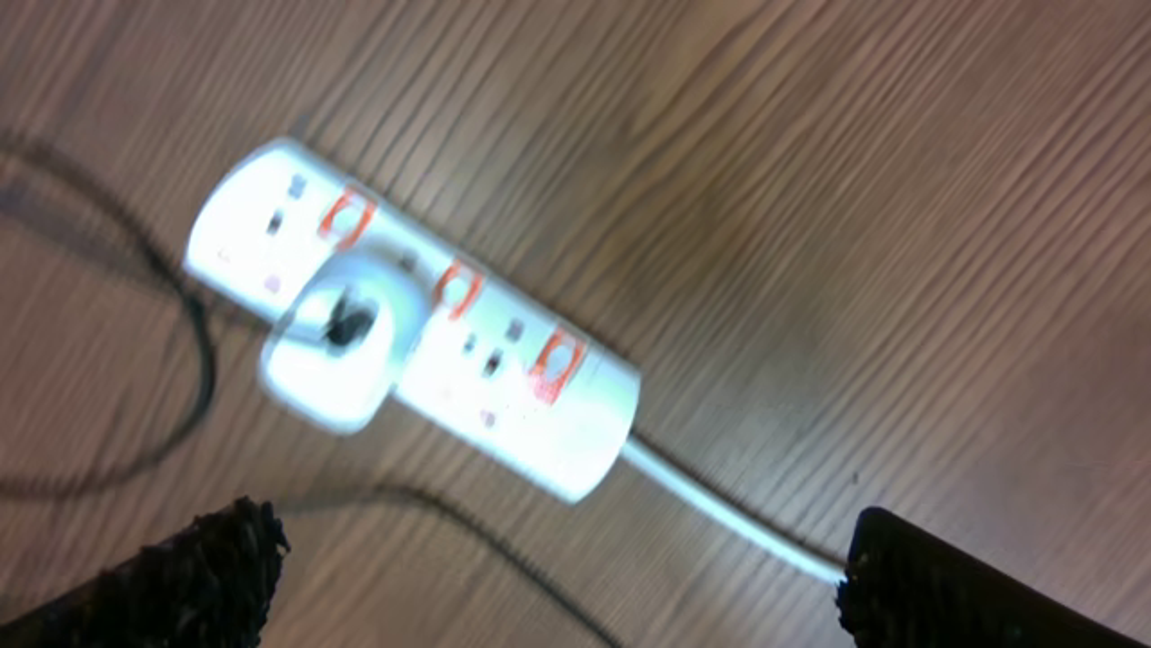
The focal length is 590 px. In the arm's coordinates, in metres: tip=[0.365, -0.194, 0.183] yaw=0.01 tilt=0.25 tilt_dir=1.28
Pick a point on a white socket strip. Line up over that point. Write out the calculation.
White socket strip: at (506, 375)
Spot straight below the gripper: (544, 325)
Offset right in the image ~ -0.017 m
Offset up in the image ~ -0.021 m
Image right, in the arm's axes = (cos(yaw), sin(yaw)) = (cos(0.01), sin(0.01)) = (1.000, 0.010)
Image up, in the arm's axes = (-sin(yaw), cos(yaw)) = (-0.010, 1.000)
Move = offset right * image right + offset up * image up = -0.017 * (1.000, 0.010) + (-0.021) * (-0.010, 1.000) = (-0.017, -0.021) m
New position = tip + move = (0.365, -0.194) + (-0.017, -0.021) = (0.348, -0.215) m
Length of the move = sqrt((-0.017)**2 + (-0.021)**2) = 0.027 m
Lined up before the move (within 0.02 m)? 0.027 >= 0.02, so no
